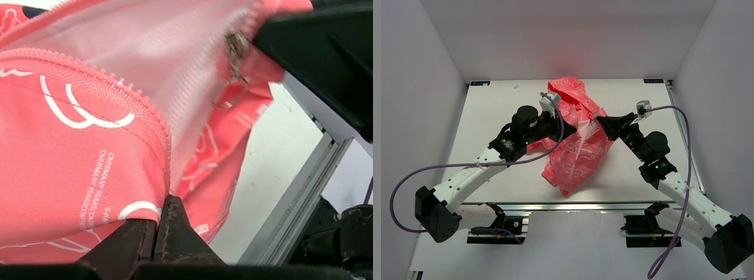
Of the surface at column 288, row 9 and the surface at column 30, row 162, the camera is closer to the surface at column 30, row 162.
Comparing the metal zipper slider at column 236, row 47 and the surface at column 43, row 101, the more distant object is the metal zipper slider at column 236, row 47.
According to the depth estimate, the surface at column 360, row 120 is 0.191 m from the camera.
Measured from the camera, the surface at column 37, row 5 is 0.485 m away.
